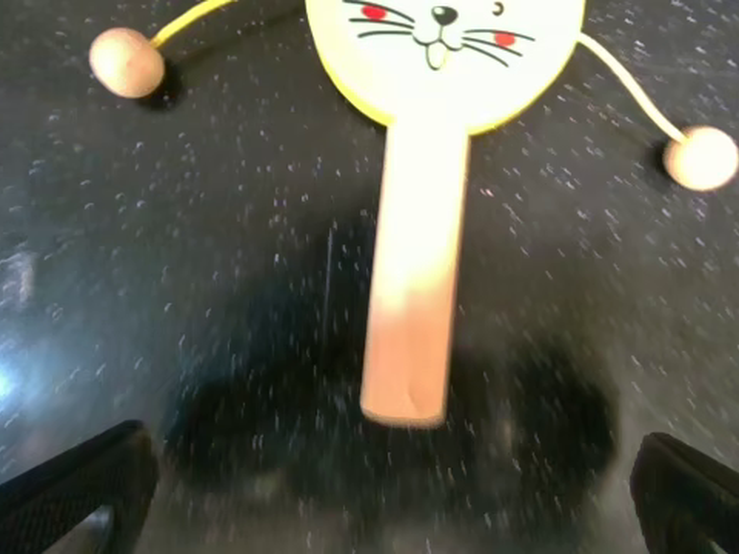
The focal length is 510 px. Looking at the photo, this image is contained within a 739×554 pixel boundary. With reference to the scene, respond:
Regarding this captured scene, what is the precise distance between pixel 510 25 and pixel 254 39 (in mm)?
51

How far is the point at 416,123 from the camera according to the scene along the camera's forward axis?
0.303 ft

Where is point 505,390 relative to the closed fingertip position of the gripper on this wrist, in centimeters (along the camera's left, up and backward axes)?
(-2.3, 0.8, -0.5)

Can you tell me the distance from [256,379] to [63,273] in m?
0.04

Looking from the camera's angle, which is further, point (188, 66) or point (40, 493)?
point (188, 66)

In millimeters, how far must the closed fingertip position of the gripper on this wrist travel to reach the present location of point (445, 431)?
12

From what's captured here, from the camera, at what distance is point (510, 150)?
104mm

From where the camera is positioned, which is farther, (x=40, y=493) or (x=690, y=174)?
(x=690, y=174)

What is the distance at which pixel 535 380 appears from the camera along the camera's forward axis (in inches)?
4.09

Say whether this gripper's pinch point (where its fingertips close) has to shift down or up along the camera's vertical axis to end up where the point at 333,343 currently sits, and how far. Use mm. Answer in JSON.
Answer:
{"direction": "up", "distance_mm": 18}

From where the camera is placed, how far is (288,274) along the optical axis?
4.11 inches

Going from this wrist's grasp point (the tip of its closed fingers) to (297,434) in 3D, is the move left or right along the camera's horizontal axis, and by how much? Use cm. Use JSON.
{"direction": "left", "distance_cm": 2.0}

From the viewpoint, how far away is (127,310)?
105 mm

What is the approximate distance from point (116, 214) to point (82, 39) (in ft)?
0.12

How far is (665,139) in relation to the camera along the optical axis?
10.4 centimetres

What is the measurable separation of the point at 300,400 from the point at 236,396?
0.01 metres

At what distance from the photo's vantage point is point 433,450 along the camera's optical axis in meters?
0.10

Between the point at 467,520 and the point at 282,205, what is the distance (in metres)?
0.08

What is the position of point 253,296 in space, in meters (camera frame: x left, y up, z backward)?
(0.024, -0.004, -0.105)

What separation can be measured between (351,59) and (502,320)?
0.06 metres

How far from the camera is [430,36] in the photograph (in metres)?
0.09

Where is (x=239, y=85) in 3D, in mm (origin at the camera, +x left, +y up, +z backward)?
(26, 39, -104)

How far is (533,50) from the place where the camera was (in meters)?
0.09

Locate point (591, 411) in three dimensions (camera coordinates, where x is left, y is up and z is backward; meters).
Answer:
(-0.047, -0.029, -0.104)
